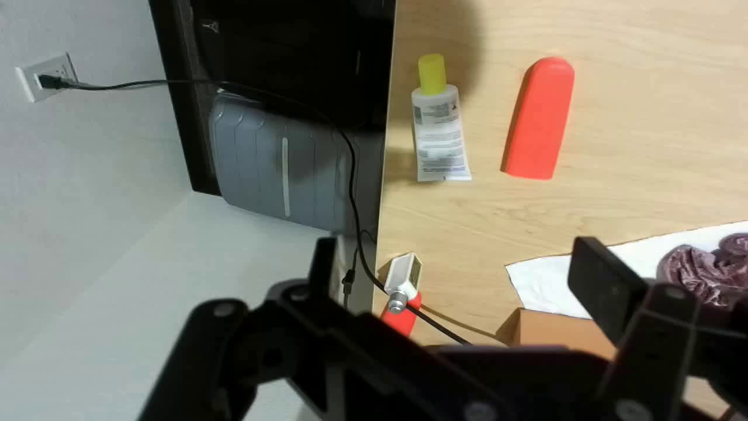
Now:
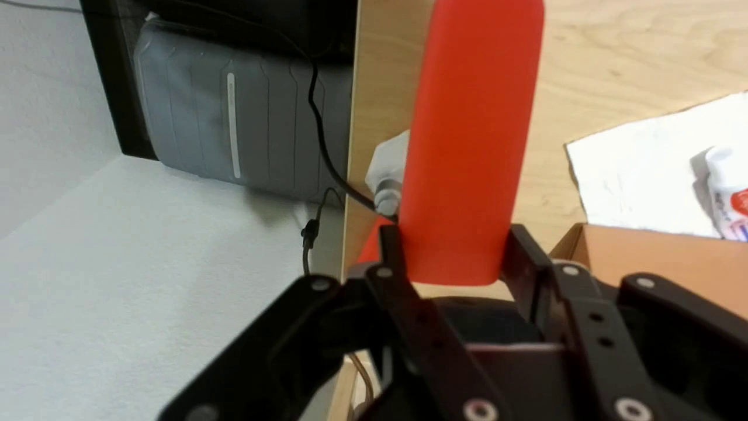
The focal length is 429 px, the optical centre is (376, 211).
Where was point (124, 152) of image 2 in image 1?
[194, 189]
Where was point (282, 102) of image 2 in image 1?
[325, 160]
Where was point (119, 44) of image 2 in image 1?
[194, 106]
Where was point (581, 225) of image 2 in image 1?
[519, 309]
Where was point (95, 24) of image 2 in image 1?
[176, 91]
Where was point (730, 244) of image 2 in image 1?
hidden
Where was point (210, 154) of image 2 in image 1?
[266, 197]
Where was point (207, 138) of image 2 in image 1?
[264, 185]
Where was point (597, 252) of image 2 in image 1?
[525, 329]
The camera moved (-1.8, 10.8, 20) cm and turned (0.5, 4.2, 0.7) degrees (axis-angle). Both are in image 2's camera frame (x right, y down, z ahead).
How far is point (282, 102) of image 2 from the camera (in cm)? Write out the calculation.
Match in image 1: (325, 160)
Lens distortion: small
With the camera's turn undone = (325, 160) rotated by (-0.5, -4.2, -0.7) degrees = (292, 164)
Shift in y = 164 - 102 = 62 px
Pixels from centre = 164 - 211 = -47 px
Depth = (focal length * move down - pixels from centre * move ahead) / shift = (429 * 10.8 - (-47) * 20) / 62 = (4633.2 - (-940)) / 62 = 5573.2 / 62 = 89.9 cm
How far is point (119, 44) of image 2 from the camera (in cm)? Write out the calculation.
Match in image 1: (194, 106)
Lens distortion: small
With the camera's turn undone = (194, 106) rotated by (-0.5, -4.2, -0.7) degrees = (155, 109)
Shift in y = 109 - 44 = 65 px
Pixels from centre = 109 - 211 = -102 px
Depth = (focal length * move down - pixels from centre * move ahead) / shift = (429 * 10.8 - (-102) * 20) / 65 = (4633.2 - (-2040)) / 65 = 6673.2 / 65 = 102.7 cm
